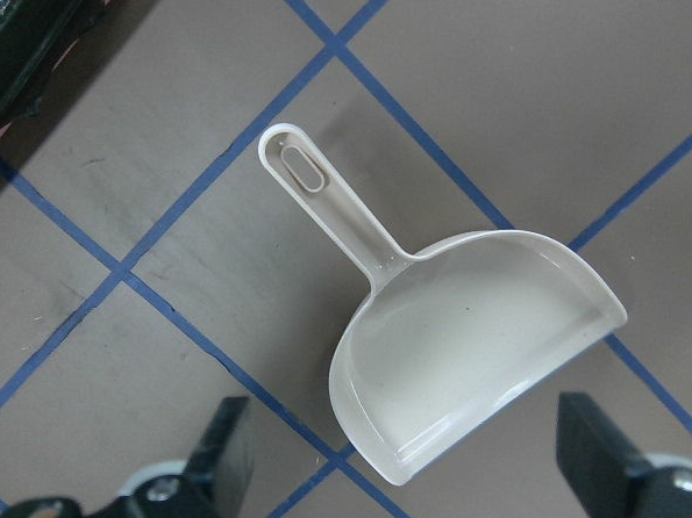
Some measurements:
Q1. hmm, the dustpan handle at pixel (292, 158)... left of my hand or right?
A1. left

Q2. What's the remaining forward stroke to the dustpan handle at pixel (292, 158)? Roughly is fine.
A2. 0.27 m

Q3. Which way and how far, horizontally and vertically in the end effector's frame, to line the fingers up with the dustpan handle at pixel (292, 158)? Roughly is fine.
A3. 0.07 m to the left, then 0.07 m up

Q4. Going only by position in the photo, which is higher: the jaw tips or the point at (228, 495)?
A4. the jaw tips

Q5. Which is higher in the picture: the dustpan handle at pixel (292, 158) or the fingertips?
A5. the dustpan handle at pixel (292, 158)

